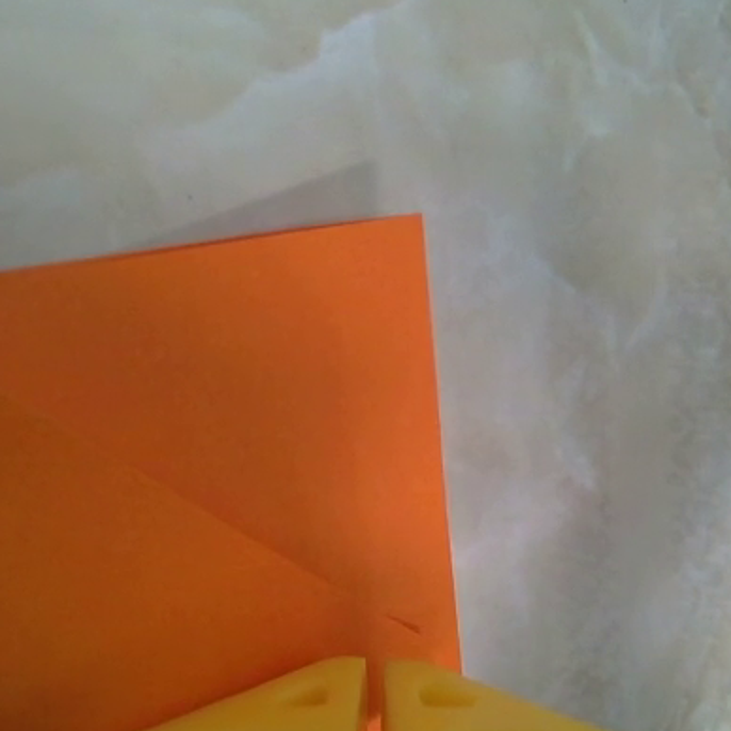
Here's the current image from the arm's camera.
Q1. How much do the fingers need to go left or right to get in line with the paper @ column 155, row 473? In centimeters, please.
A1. left: 2.1

